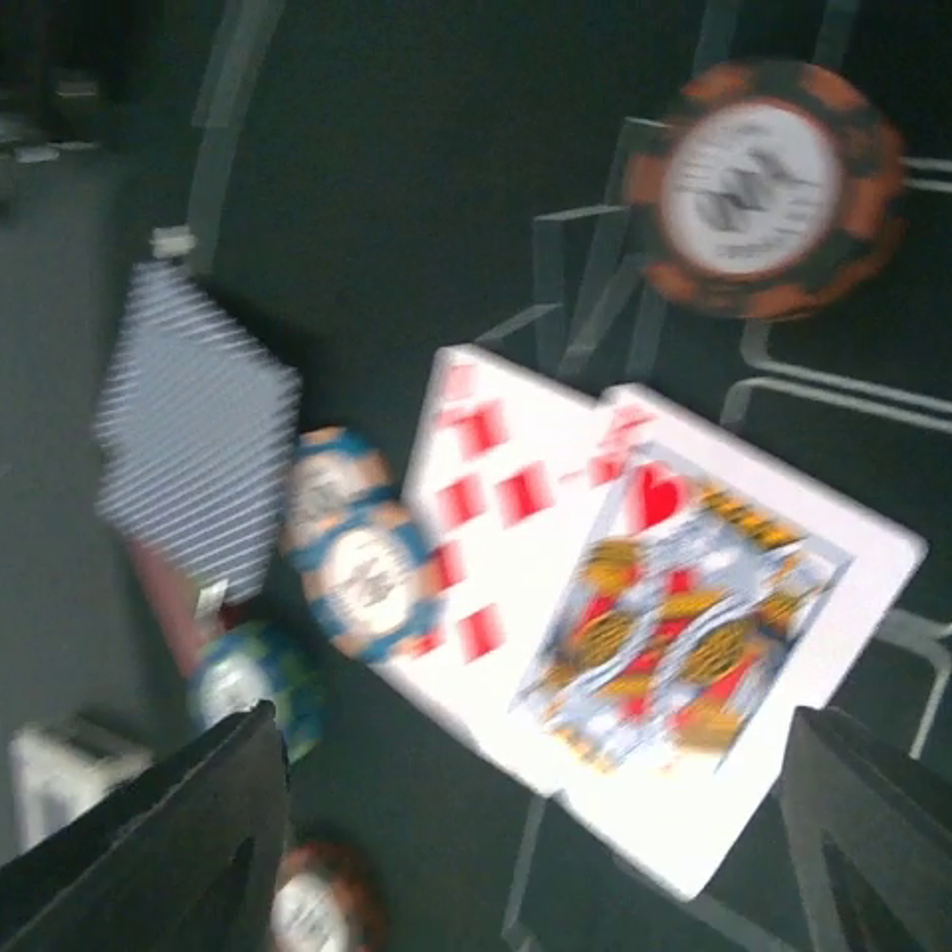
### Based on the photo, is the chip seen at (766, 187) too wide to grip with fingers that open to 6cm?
no

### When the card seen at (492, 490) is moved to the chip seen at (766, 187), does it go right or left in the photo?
right

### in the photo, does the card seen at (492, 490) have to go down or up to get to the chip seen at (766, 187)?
up

